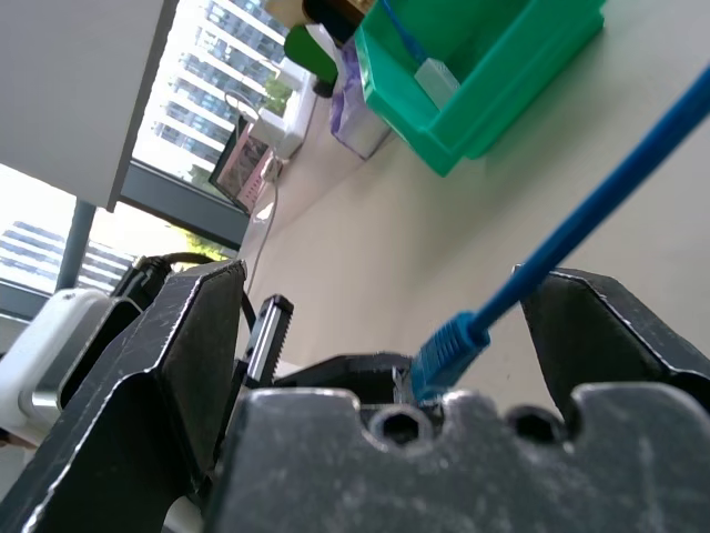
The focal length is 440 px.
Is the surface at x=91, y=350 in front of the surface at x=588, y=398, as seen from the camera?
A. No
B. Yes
A
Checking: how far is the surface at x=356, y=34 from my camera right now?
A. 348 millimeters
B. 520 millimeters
A
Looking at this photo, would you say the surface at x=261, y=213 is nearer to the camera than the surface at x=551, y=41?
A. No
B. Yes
A
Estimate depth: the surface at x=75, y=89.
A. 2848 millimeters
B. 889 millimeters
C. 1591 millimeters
B
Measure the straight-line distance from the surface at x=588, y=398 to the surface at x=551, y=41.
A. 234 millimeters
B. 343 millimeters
A
